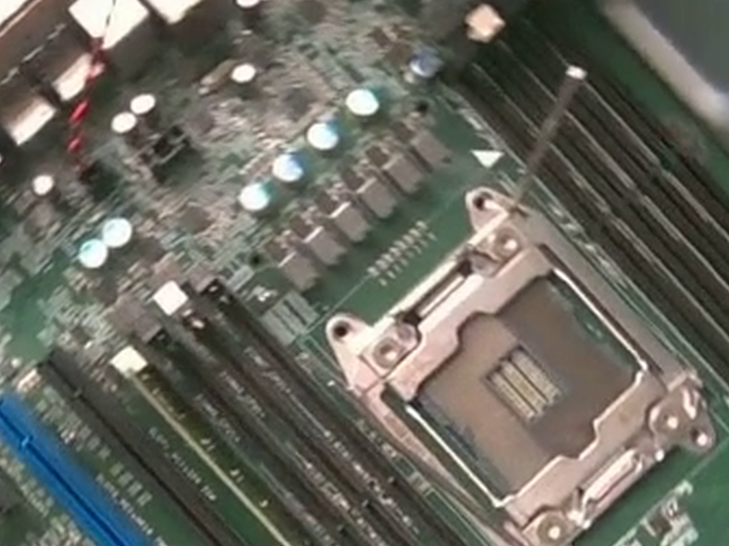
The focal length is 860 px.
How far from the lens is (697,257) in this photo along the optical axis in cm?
26.2

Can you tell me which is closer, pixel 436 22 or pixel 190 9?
pixel 190 9

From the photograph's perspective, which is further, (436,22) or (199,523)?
(436,22)

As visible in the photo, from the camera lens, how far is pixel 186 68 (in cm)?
25.5

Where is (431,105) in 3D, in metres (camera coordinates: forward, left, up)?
(0.260, -0.019, 0.049)

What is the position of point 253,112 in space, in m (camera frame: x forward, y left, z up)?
(0.256, 0.033, 0.048)

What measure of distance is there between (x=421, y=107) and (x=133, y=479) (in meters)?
0.139

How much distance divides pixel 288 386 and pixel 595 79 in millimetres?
128

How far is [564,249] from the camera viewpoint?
259mm

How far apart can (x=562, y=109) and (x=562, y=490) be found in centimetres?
11.1

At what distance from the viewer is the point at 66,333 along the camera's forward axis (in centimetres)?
24.6

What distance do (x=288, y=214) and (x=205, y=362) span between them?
0.164ft

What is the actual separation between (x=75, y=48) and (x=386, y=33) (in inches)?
3.56

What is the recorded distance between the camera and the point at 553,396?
0.255 meters

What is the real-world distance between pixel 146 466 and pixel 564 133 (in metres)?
0.154

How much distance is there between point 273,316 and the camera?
25.1 centimetres

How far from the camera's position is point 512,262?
253mm

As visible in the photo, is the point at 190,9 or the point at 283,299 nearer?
the point at 190,9

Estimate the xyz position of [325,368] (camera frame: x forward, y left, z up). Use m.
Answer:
(0.251, 0.012, -0.028)

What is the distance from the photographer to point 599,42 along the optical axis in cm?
26.6

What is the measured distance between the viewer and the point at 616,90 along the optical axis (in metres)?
0.262
